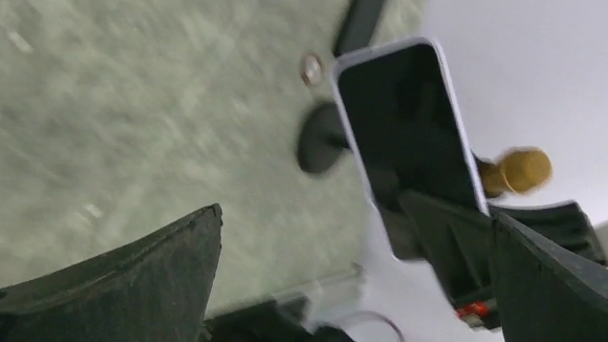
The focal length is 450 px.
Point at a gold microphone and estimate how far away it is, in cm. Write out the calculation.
Position in the image: (519, 172)
Edge pixels: (512, 149), (518, 193)
Size in pixels = sqrt((518 - 512)**2 + (193 - 149)**2) = 44 px
True size ~ 4.6 cm
Distance from the camera = focal length * true size / size in pixels = 450 * 4.6 / 44 = 47.0 cm
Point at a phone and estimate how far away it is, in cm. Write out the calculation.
Position in the image: (396, 99)
Edge pixels: (354, 153), (460, 120)
Size in pixels = sqrt((460 - 354)**2 + (153 - 120)**2) = 111 px
True size ~ 7.4 cm
Distance from the camera = focal length * true size / size in pixels = 450 * 7.4 / 111 = 30.0 cm
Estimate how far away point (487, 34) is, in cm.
79.2
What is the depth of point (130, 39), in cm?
36.7
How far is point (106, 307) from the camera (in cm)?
8.4
